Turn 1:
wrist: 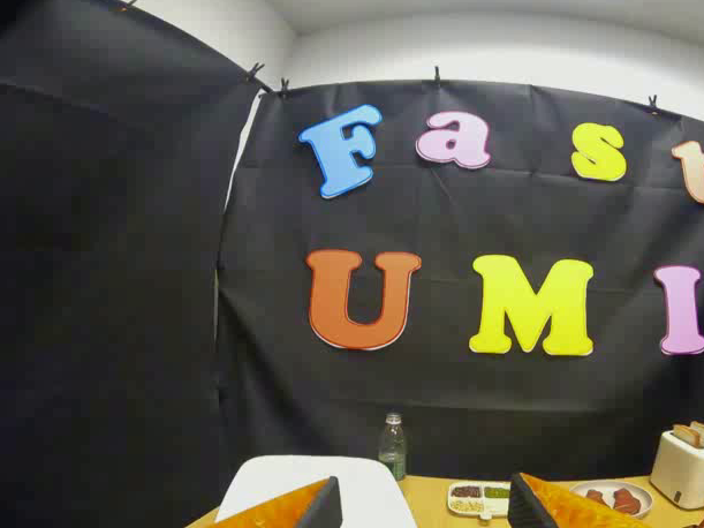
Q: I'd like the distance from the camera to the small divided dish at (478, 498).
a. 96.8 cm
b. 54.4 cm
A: b.
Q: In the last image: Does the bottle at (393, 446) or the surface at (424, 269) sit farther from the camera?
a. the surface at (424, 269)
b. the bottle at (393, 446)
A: a.
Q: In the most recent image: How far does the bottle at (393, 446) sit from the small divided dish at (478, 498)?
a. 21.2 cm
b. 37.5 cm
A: a.
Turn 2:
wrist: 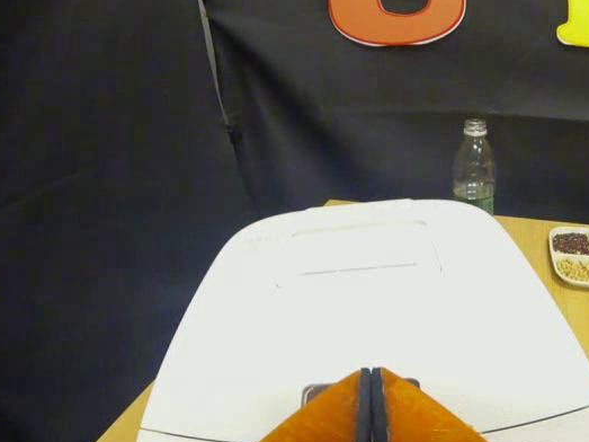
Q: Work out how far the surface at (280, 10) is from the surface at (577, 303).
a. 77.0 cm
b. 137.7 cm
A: a.
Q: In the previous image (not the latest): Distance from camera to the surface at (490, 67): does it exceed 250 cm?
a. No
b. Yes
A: a.
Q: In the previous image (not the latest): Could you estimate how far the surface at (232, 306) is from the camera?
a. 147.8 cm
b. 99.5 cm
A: b.
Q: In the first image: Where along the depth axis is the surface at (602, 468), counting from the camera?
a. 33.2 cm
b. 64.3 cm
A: b.
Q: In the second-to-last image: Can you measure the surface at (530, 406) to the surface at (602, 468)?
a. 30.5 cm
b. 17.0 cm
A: a.
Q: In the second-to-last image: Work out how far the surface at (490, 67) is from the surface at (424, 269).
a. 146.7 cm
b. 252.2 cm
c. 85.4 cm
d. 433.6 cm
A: c.
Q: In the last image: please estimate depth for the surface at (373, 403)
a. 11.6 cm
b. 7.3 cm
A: a.
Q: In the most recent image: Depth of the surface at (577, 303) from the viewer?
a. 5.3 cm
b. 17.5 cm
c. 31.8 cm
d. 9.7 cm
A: c.
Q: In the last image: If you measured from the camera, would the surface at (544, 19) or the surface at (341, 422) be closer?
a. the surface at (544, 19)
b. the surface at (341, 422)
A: b.
